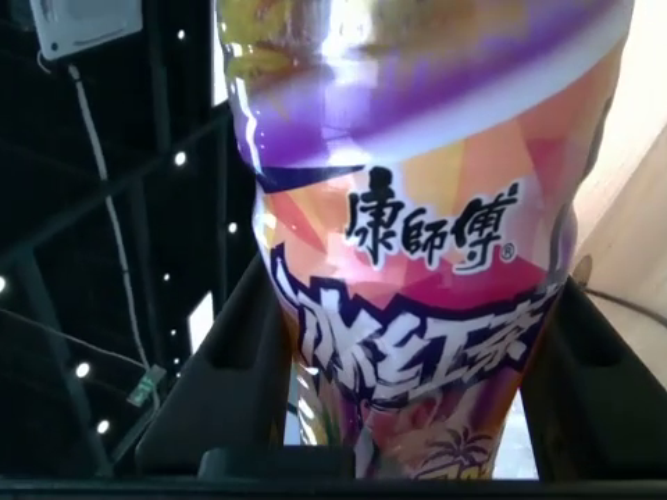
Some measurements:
Q1. 20 ft — is point <45, 385> closer than that to the camera?
A1. Yes.

Q2. depth of point <25, 381>
A rough figure will do.
A2. 11 ft.

Q3. How much distance separates the camera from point <106, 350>? A rough figure will do.
A3. 13 ft.

